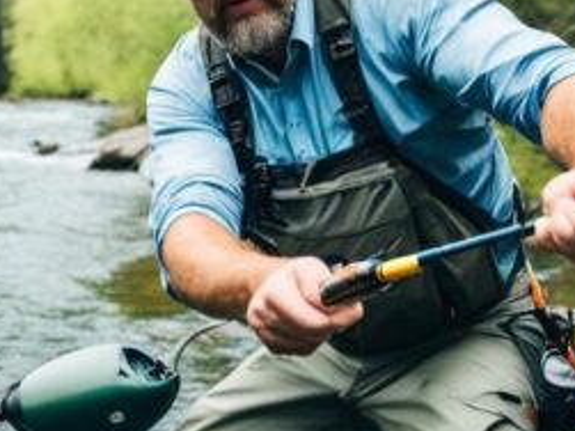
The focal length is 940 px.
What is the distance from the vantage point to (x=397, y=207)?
273cm

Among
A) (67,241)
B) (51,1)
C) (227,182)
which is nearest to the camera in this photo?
(227,182)

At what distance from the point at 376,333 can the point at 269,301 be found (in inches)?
32.0

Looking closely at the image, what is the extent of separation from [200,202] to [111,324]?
12.7 feet

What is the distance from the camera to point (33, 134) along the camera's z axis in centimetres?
2701

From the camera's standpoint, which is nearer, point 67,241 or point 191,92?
point 191,92

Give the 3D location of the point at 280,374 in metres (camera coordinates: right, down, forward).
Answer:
(-0.03, 0.53, 3.29)

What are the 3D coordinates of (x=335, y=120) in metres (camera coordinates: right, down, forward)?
(0.14, -0.29, 2.80)

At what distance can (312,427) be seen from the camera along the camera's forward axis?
3.23m

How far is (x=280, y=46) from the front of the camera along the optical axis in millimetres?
2800

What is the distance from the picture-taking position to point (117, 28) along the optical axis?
24.9m

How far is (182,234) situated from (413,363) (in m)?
0.87

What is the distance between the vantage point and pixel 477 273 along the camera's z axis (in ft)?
9.43

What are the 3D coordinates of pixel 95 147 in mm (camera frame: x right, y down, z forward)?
(-4428, -1556, 21229)

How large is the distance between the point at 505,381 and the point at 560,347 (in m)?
0.29

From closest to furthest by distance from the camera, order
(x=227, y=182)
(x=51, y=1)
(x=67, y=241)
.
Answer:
1. (x=227, y=182)
2. (x=67, y=241)
3. (x=51, y=1)

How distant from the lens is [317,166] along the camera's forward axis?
9.26 feet

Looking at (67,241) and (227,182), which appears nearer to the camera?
(227,182)

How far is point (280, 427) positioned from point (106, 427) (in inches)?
24.6

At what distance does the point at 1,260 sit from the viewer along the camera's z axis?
8.53 meters

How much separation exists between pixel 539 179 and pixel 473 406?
9.18m

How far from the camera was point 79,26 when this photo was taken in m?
28.2
